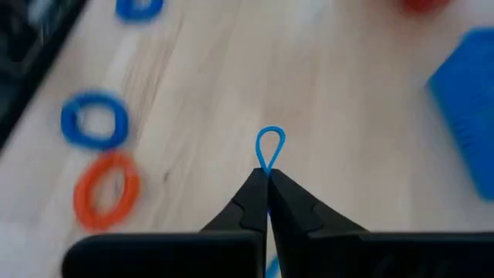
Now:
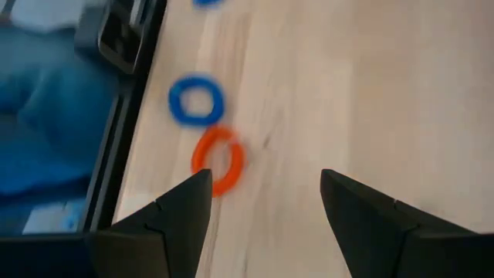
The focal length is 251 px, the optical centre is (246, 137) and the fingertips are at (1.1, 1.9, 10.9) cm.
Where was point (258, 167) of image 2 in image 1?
[153, 203]
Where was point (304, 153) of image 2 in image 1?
[203, 193]
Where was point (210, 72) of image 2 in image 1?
[118, 91]
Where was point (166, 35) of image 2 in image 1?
[75, 41]
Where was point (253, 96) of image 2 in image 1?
[161, 126]
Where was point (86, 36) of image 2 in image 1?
out of view
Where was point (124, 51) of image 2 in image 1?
[8, 47]
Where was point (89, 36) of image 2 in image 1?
out of view
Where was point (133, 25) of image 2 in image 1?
[36, 21]
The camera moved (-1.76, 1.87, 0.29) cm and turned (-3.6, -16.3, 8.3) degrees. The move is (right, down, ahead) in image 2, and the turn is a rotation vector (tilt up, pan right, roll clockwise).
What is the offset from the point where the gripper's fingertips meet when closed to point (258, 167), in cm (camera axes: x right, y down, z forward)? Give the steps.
In image 1: (153, 203)
Lens distortion: small
With the camera's turn undone = (153, 203) rotated by (3.6, 16.3, -8.3) degrees = (237, 190)
Parallax in y = 190 − 167 = 23 px
Pixels from centre = 190 − 137 = 53 px
Depth = (focal length × move down − pixels from centre × move ahead) / parallax = (251 × 1.87 − 53 × 0.29) / 23 = (469.37 − 15.37) / 23 = 454 / 23 = 19.7 cm
Right of the camera = (x − centre x) × depth / focal length = (258 − 246) × 19.7 / 251 = 0.9 cm
Down from the camera = (y − centre y) × depth / focal length = (167 − 137) × 19.7 / 251 = 2.4 cm
Offset = (right, down, depth) − fingertips = (0.9, 2.4, 19.7) − (1.1, 1.9, 10.9) = (-0.2, 0.5, 8.8) cm
Between the fingers? no
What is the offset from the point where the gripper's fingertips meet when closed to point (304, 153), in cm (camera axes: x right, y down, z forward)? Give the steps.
In image 1: (203, 193)
Lens distortion: small
With the camera's turn undone = (203, 193) rotated by (3.6, 16.3, -8.3) degrees = (282, 177)
Parallax in y = 177 − 153 = 24 px
Pixels from centre = 177 − 137 = 40 px
Depth = (focal length × move down − pixels from centre × move ahead) / parallax = (251 × 1.87 − 40 × 0.29) / 24 = (469.37 − 11.6) / 24 = 457.77 / 24 = 19.1 cm
Right of the camera = (x − centre x) × depth / focal length = (304 − 246) × 19.1 / 251 = 4.4 cm
Down from the camera = (y − centre y) × depth / focal length = (153 − 137) × 19.1 / 251 = 1.2 cm
Offset = (right, down, depth) − fingertips = (4.4, 1.2, 19.1) − (1.1, 1.9, 10.9) = (3.3, -0.7, 8.2) cm
Between the fingers? no
